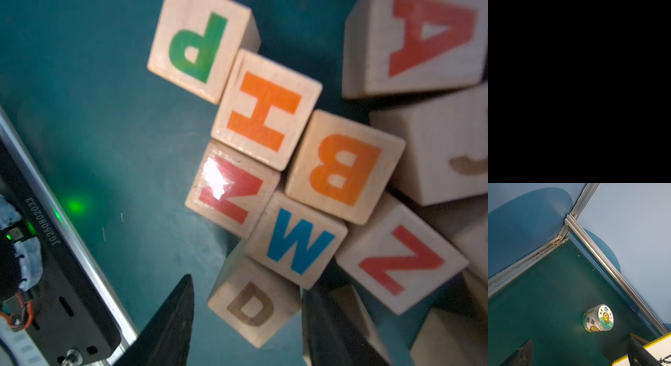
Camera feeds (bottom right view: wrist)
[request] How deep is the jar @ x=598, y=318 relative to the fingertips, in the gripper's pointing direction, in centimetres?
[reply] 18.1 centimetres.
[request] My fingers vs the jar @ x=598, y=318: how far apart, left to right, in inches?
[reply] 2.5 inches right.
